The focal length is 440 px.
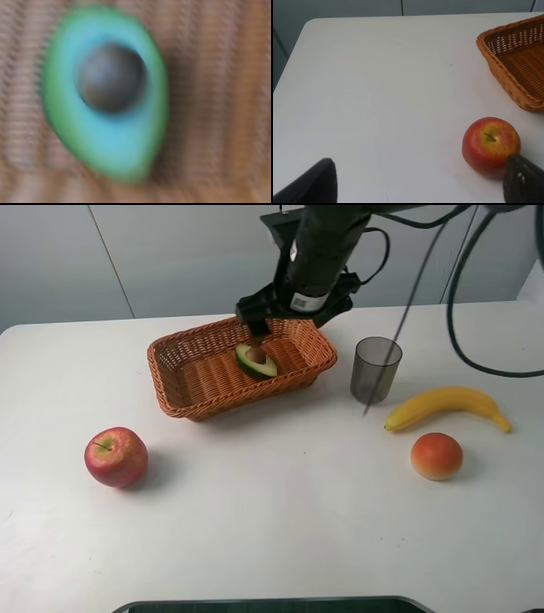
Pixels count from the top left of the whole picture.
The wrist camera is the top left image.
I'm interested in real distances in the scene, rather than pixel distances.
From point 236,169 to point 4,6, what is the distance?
0.537ft

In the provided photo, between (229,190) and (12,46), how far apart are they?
0.148 meters

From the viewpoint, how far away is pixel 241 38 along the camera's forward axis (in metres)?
0.262

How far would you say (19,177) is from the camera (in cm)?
24.5

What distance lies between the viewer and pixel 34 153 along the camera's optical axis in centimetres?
25.4

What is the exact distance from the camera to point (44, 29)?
25.7cm

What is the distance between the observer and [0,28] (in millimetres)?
256

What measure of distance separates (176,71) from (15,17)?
9.9 centimetres

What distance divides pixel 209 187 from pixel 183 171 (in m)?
0.017

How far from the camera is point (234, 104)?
26.0 centimetres

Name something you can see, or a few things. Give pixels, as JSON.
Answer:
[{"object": "basket floor", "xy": [106, 92]}]

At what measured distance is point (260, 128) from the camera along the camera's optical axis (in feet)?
0.851

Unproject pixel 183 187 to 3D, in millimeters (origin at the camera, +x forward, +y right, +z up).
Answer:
(253, 27, -49)

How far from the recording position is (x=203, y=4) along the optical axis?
262 millimetres

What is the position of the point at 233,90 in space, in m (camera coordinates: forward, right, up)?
(0.260, 0.057, 0.006)
